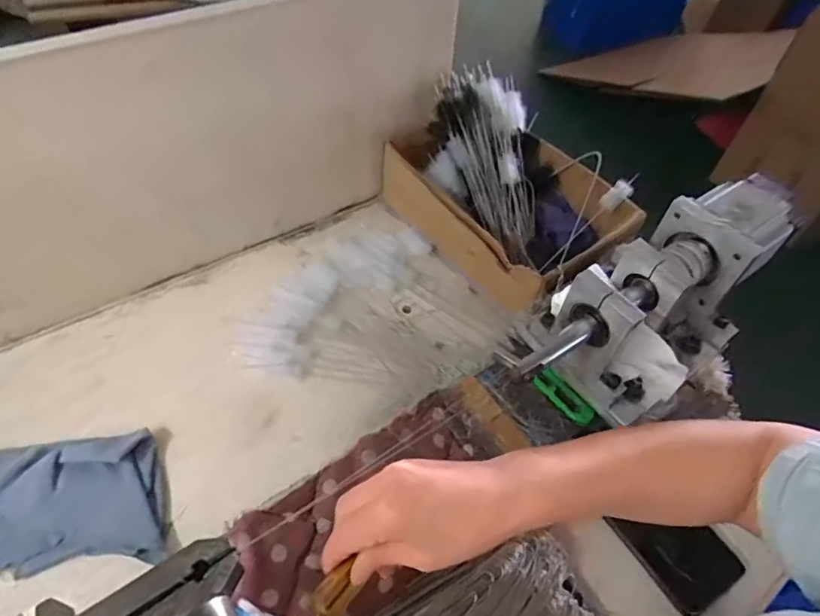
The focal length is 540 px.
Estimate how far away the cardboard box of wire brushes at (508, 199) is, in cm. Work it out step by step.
Edge pixels: (444, 77), (613, 246)
Actual size ≈ 28.8 cm
Apparent size = √((613 - 444)² + (246 - 77)²) = 239 px
Distance from the camera = focal length × actual size / apparent size = 540 × 28.8 / 239 = 65.1 cm
